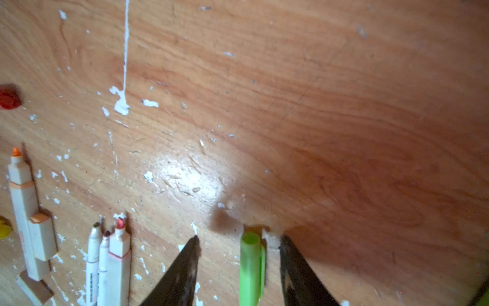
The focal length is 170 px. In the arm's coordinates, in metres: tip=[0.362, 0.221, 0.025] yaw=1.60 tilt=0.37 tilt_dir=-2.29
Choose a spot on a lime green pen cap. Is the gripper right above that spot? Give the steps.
Lime green pen cap: at (249, 264)
Where the gripper would land: (239, 240)
Error right in the picture: about 0.007 m
Error up in the picture: about -0.011 m
Picture right, in the arm's axes = (cos(yaw), sin(yaw)) = (cos(1.60), sin(1.60)) = (-0.029, 1.000)
Picture up, in the arm's axes = (-sin(yaw), cos(yaw)) = (-1.000, -0.029)
Move = error right * picture right + error up * picture up = 0.007 * (-0.029, 1.000) + (-0.011) * (-1.000, -0.029) = (0.011, 0.007) m
Target = tip + move = (0.362, 0.221) + (0.011, 0.007) = (0.373, 0.228) m
Length of the move = sqrt(0.011^2 + 0.007^2) = 0.013 m
Lined up (within 0.02 m)? 0.013 < 0.02, so yes
